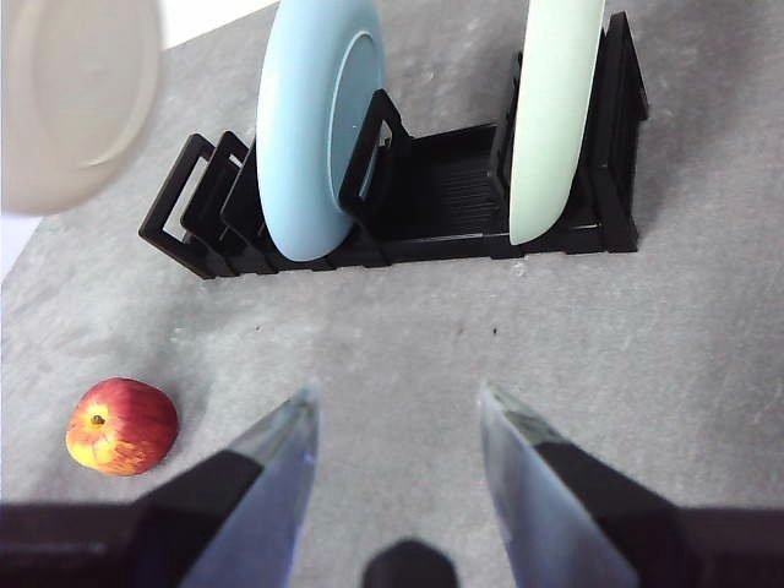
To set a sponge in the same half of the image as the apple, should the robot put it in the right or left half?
Left.

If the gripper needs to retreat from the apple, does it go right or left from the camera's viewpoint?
Right.

